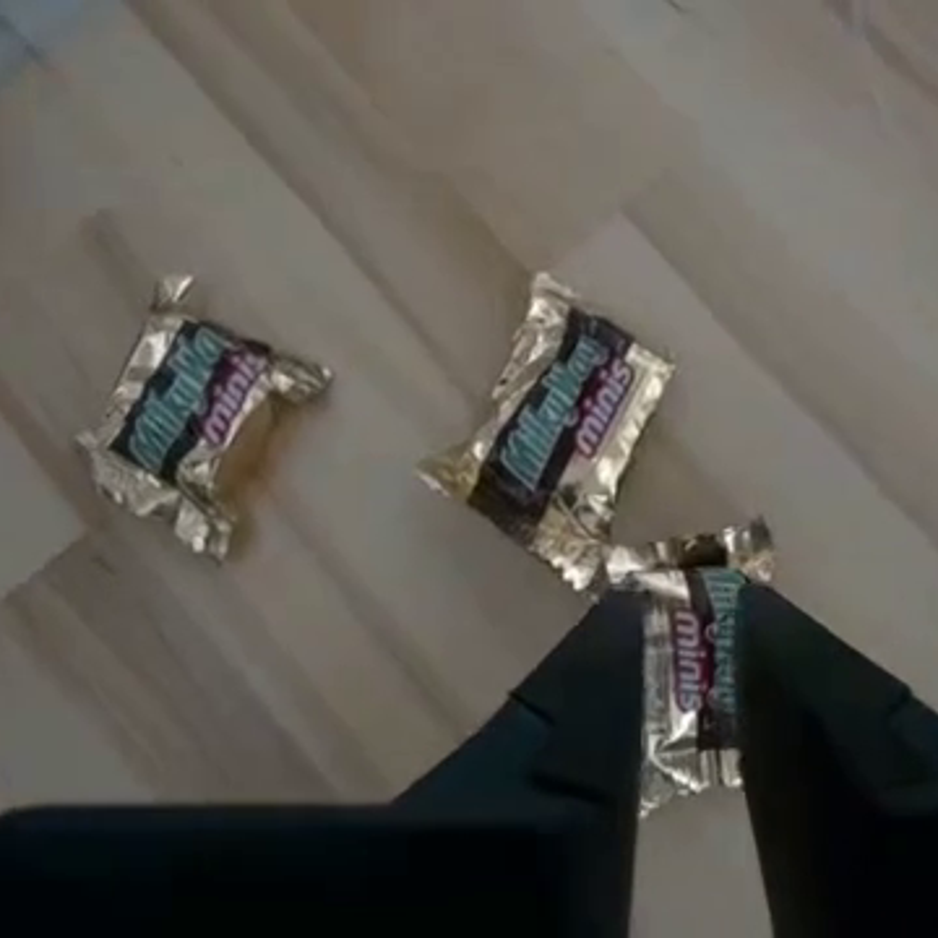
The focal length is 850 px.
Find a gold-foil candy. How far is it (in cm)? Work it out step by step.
Pixel: (175, 439)
Opposite edges: (136, 513), (241, 336)
Apparent size = √((241 − 136)² + (513 − 336)²) = 206 px
Actual size ≈ 3.8 cm
Distance from the camera = focal length × actual size / apparent size = 850 × 3.8 / 206 = 15.7 cm
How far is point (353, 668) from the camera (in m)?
0.16
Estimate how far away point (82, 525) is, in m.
0.16
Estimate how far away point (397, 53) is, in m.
0.18
